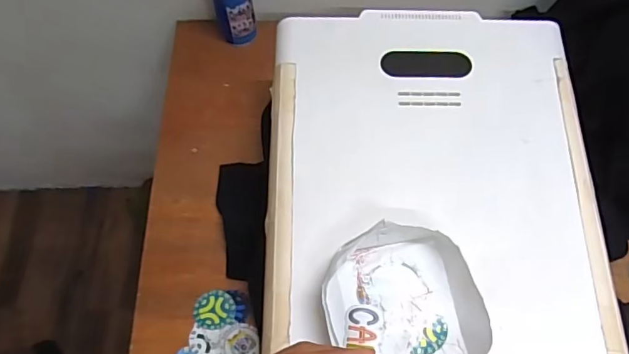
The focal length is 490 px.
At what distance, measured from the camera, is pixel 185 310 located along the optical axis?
0.710m

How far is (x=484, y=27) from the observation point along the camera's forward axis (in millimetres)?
700

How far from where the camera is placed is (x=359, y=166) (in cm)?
61.1

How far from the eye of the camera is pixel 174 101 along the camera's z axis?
2.860 feet

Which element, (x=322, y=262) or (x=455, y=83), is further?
(x=455, y=83)

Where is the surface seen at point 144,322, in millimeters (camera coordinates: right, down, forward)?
(-236, 204, 692)

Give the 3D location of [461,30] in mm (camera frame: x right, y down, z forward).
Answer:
(208, -205, 702)

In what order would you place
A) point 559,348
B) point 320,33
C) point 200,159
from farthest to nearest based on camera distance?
1. point 200,159
2. point 320,33
3. point 559,348

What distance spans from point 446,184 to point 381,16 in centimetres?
28.0

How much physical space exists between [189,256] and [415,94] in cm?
40.0

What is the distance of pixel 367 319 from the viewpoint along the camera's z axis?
29.4 cm

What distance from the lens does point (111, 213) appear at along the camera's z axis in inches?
65.80

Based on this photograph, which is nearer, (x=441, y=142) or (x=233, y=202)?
(x=441, y=142)

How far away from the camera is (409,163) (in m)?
0.612

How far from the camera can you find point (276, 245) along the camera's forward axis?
0.577 metres

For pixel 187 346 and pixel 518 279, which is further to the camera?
pixel 187 346

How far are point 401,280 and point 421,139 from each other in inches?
7.44

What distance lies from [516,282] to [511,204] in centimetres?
9.6

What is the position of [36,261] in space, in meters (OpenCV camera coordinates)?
(-0.870, 0.269, 1.596)

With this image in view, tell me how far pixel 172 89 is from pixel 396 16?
0.400 meters

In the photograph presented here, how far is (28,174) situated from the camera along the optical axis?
179.3 centimetres

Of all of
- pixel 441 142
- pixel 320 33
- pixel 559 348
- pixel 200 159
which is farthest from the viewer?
pixel 200 159

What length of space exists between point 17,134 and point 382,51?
1.516 metres
